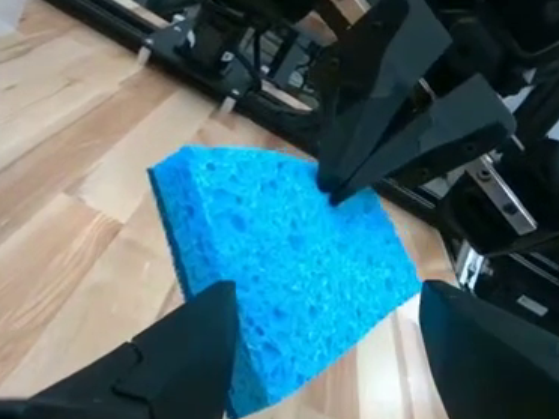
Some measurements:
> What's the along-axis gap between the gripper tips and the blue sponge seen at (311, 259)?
0.032 m
